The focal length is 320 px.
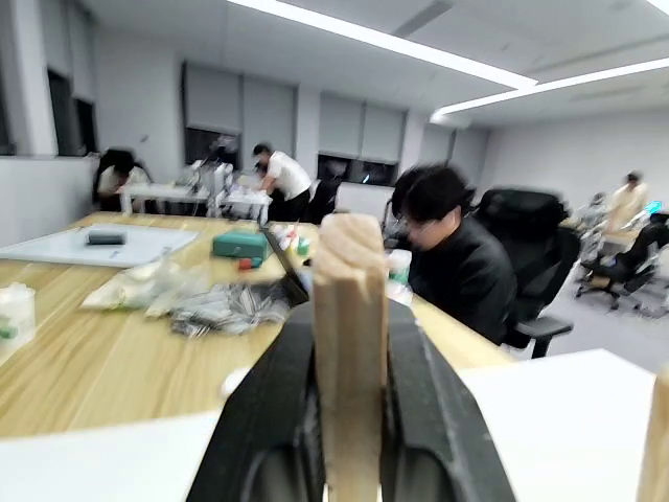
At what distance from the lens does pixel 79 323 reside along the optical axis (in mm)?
619

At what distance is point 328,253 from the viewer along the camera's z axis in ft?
0.210

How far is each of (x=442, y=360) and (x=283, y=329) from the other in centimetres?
3.6

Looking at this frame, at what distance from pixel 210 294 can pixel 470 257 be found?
0.758m

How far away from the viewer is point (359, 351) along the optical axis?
6.1 centimetres

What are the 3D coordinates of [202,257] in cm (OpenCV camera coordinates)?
(-48.5, -6.2, 107.2)

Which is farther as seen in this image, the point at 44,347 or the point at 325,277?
the point at 44,347

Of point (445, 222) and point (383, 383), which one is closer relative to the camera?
point (383, 383)

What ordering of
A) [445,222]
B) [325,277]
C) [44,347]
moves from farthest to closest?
[445,222]
[44,347]
[325,277]

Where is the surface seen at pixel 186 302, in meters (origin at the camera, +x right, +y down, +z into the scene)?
(-0.338, 0.057, 0.674)

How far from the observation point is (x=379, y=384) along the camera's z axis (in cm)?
6.3

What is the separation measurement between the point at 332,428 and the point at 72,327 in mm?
749

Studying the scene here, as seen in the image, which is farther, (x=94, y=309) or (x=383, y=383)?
(x=94, y=309)

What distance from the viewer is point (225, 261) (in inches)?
41.98

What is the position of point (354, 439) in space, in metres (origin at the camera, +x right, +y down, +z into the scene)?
(0.002, 0.035, 0.069)

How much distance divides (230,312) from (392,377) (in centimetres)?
67.8

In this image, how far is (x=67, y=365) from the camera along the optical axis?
50.1 centimetres

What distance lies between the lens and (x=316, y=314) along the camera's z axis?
6.0 cm

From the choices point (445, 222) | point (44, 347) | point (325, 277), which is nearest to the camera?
point (325, 277)

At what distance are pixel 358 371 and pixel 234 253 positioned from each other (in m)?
1.109

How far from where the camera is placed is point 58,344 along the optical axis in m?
0.550

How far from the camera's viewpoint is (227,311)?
2.232 feet

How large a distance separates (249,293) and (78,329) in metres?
0.323
